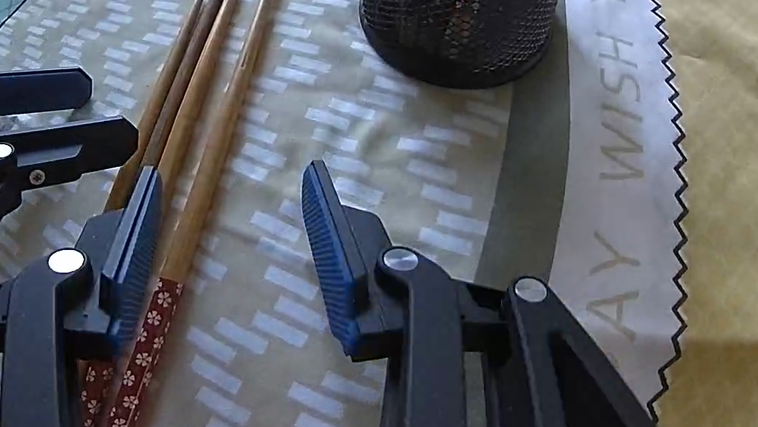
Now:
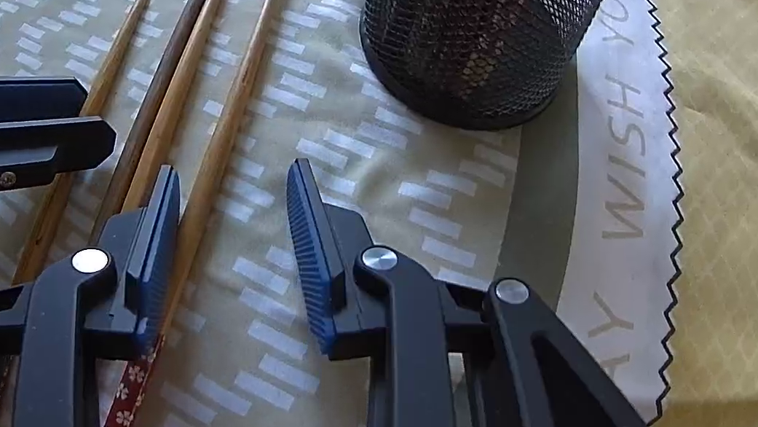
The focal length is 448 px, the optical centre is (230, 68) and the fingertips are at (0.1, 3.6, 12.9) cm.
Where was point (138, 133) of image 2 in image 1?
[166, 116]
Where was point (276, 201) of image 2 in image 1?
[288, 162]
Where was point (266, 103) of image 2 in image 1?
[277, 81]
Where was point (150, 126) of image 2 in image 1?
[176, 109]
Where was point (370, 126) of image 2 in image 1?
[370, 92]
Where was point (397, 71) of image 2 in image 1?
[390, 42]
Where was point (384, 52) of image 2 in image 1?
[378, 27]
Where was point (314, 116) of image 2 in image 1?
[320, 89]
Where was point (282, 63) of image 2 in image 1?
[290, 47]
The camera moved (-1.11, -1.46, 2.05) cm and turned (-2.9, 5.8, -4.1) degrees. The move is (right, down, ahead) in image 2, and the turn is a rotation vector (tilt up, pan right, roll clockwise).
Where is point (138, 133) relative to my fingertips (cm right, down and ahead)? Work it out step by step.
Match in image 1: (166, 116)
Lens distortion: small
Corrected for the turn = (166, 116) rotated by (2.9, -5.8, 4.1) degrees = (117, 87)
Disparity in y = 87 - 133 = -46 px
Pixels from centre = 87 - 68 = 19 px
Depth = (focal length * move down - pixels from centre * move ahead) / disparity = (448 * (-1.46) - 19 * 2.05) / (-46) = (-654.08 - 38.95) / (-46) = -693.03 / (-46) = 15.1 cm
Right of the camera = (x - centre x) * depth / focal length = (138 - 230) * 15.1 / 448 = -3.1 cm
Down from the camera = (y - centre y) * depth / focal length = (133 - 68) * 15.1 / 448 = 2.2 cm
Offset = (right, down, depth) - fingertips = (-3.1, 2.2, 15.1) - (0.1, 3.6, 12.9) = (-3.2, -1.4, 2.2) cm
Is that point where the fingertips would close? no
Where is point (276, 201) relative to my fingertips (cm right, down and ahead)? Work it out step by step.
Match in image 1: (288, 162)
Lens distortion: small
Corrected for the turn = (288, 162) rotated by (2.9, -5.8, 4.1) degrees = (236, 140)
Disparity in y = 140 - 201 = -61 px
Pixels from centre = 140 - 68 = 72 px
Depth = (focal length * move down - pixels from centre * move ahead) / disparity = (448 * (-1.46) - 72 * 2.05) / (-61) = (-654.08 - 147.6) / (-61) = -801.68 / (-61) = 13.1 cm
Right of the camera = (x - centre x) * depth / focal length = (276 - 230) * 13.1 / 448 = 1.3 cm
Down from the camera = (y - centre y) * depth / focal length = (201 - 68) * 13.1 / 448 = 3.9 cm
Offset = (right, down, depth) - fingertips = (1.3, 3.9, 13.1) - (0.1, 3.6, 12.9) = (1.2, 0.3, 0.2) cm
Is that point where the fingertips would close? yes
